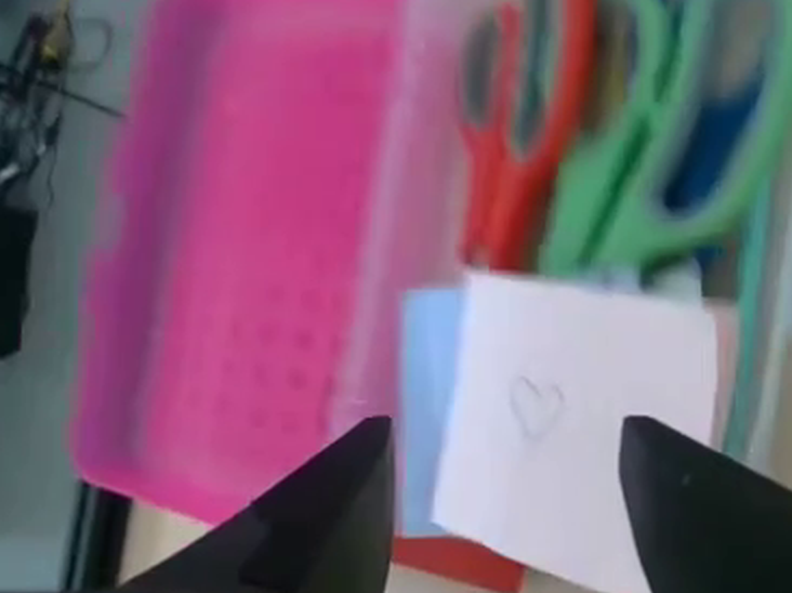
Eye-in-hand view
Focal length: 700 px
If a vertical line swept across the image from right to left, which would it hit last: the pale notepad at (578, 356) or the blue notepad at (429, 304)? Return JSON.
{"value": "the blue notepad"}
Suppose the image were accidentally flipped left-to-right. On which side of centre would the pale notepad at (578, 356) then be, left or right? Return JSON.
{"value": "left"}
